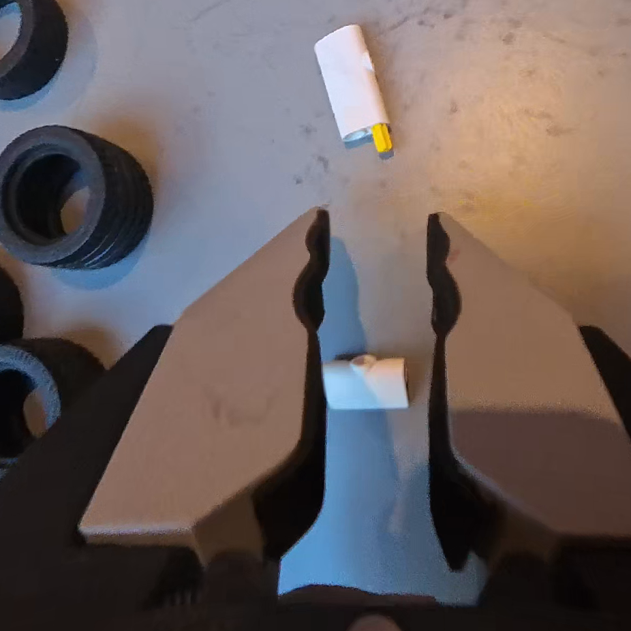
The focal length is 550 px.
From the camera's viewpoint, is point [103, 255] closer in than the grey table near [576, 40]? Answer: nope
Which has more distance from the camera: the small white lego connector near [366, 382] or point [147, 38]? Answer: point [147, 38]
Is point [601, 458] or point [355, 478] the nearer one? Answer: point [601, 458]
Could you estimate how far the yellow pin near [384, 139] is from the camera? Report lengths in mm. Answer: 157 mm
From the camera's point of view, which is nearer: point [360, 584] or point [117, 556]? Answer: point [117, 556]
